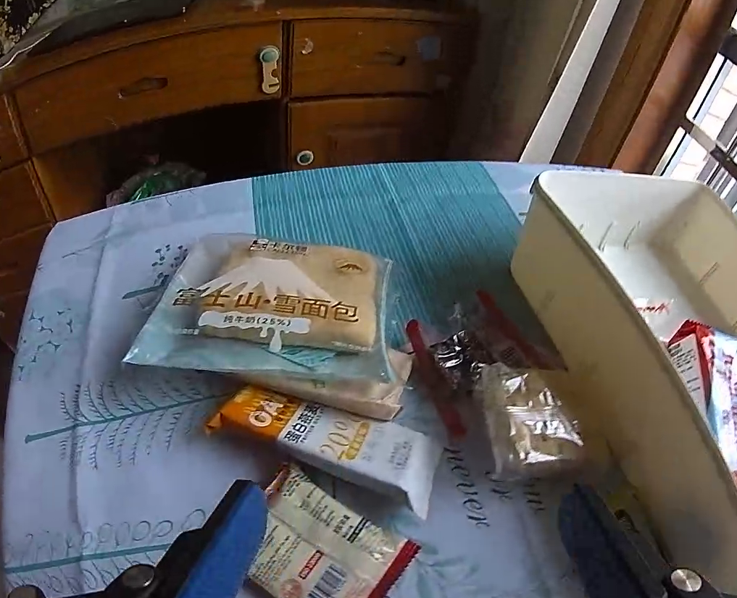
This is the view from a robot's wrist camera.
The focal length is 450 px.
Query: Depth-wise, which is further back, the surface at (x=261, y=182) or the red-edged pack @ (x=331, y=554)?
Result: The surface at (x=261, y=182).
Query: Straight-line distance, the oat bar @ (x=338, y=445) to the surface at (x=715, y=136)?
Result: 74.6 cm.
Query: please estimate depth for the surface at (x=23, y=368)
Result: 25.4 cm.
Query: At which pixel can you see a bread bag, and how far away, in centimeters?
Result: (x=266, y=315), 23.8 cm
